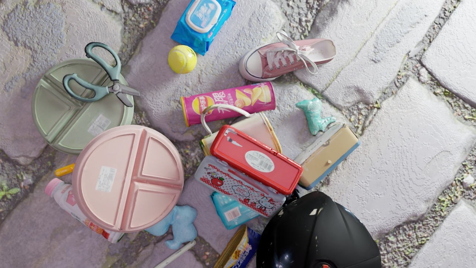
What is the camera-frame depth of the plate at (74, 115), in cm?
78.2
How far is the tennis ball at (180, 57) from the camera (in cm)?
78.5
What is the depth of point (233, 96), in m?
0.754
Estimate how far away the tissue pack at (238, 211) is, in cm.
79.9
